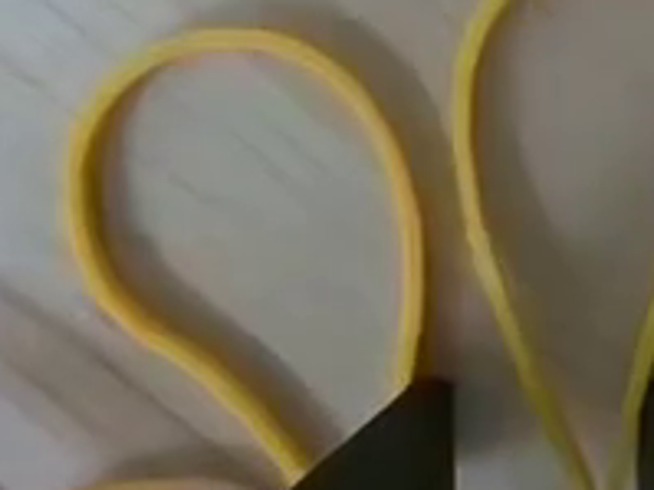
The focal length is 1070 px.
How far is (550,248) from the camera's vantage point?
0.10 metres

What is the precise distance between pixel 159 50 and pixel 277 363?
3.3 cm

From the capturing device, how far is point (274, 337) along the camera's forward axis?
109 millimetres

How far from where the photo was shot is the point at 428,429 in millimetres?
92

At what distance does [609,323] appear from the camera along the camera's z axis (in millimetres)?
103

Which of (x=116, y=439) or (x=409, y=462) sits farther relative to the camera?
(x=116, y=439)

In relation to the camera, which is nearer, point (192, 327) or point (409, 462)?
point (409, 462)

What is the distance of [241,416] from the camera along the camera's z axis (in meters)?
0.11

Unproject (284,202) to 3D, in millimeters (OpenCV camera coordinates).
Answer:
(-4, -4, 105)

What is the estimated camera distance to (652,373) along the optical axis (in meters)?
0.10

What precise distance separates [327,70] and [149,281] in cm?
2.9

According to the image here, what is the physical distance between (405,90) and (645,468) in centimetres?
4.2

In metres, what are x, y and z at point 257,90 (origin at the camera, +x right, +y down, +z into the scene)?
(-0.006, -0.015, 0.102)

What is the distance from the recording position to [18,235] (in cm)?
11.0

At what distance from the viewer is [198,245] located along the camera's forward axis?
0.11 m

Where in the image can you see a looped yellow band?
[547,212]

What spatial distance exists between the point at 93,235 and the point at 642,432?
0.185ft
